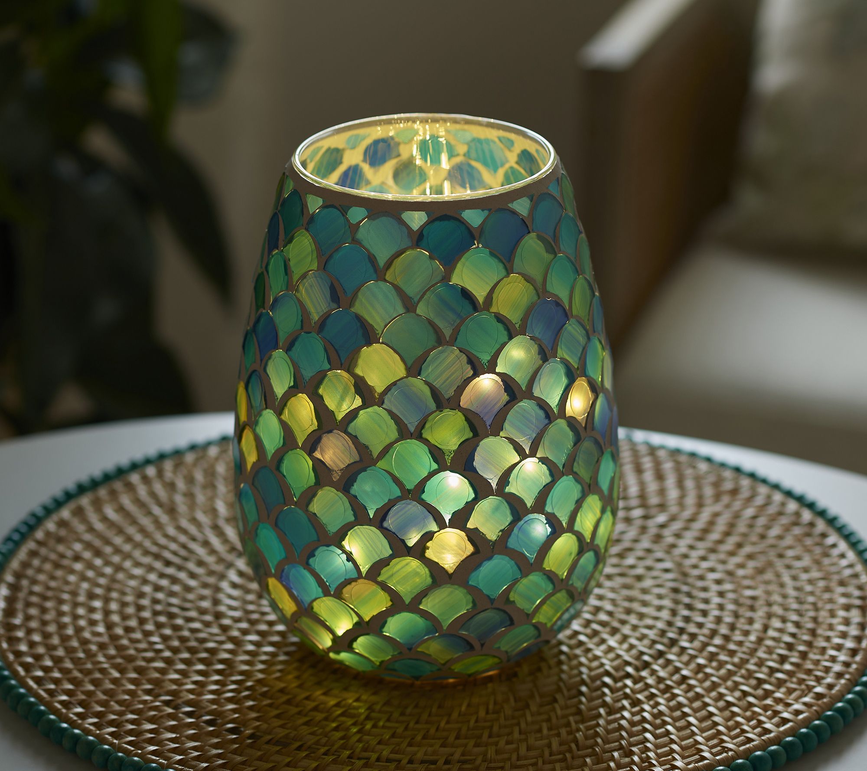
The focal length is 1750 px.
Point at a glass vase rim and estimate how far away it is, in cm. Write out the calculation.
Pixel: (424, 197)
Edges: (291, 161), (556, 158)
Span in the image = √((556 - 291)² + (161 - 158)²) = 265 px
Real span ≈ 9.3 cm
Distance = focal length · real span / span in the image = 1750 · 9.3 / 265 = 61.4 cm
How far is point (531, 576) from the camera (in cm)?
59.4
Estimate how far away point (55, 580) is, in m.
0.691
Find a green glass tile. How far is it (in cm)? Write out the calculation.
Pixel: (408, 462)
Edges: (380, 459), (436, 465)
Span in the image = √((436 - 380)² + (465 - 459)²) = 56 px
Real span ≈ 1.8 cm
Distance = focal length · real span / span in the image = 1750 · 1.8 / 56 = 56.2 cm
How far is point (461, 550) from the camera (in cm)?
58.5
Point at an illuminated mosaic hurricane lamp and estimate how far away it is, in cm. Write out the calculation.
Pixel: (425, 400)
Edges: (425, 114), (429, 678)
Span in the image = √((429 - 425)² + (678 - 114)²) = 564 px
Real span ≈ 18.8 cm
Distance = focal length · real span / span in the image = 1750 · 18.8 / 564 = 58.3 cm
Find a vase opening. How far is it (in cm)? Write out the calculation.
Pixel: (425, 157)
Edges: (292, 159), (555, 154)
Span in the image = √((555 - 292)² + (159 - 154)²) = 263 px
Real span ≈ 9.9 cm
Distance = focal length · real span / span in the image = 1750 · 9.9 / 263 = 65.9 cm
